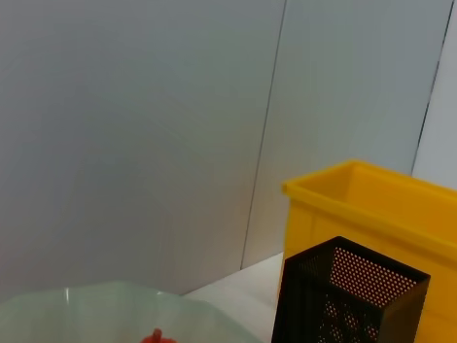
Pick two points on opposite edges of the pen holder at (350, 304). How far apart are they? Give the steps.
True size ~ 9.3 cm
Edges: (278, 298), (418, 322)
Size in pixels = sqrt((418 - 278)**2 + (322 - 298)**2) = 142 px
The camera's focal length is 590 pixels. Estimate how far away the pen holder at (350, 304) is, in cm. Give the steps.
Depth = focal length * true size / size in pixels = 590 * 9.3 / 142 = 38.6 cm
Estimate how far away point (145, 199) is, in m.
0.467
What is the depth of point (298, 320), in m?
0.387
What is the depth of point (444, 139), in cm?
85.5
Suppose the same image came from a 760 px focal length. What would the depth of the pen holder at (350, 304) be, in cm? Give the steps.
Depth = focal length * true size / size in pixels = 760 * 9.3 / 142 = 49.8 cm
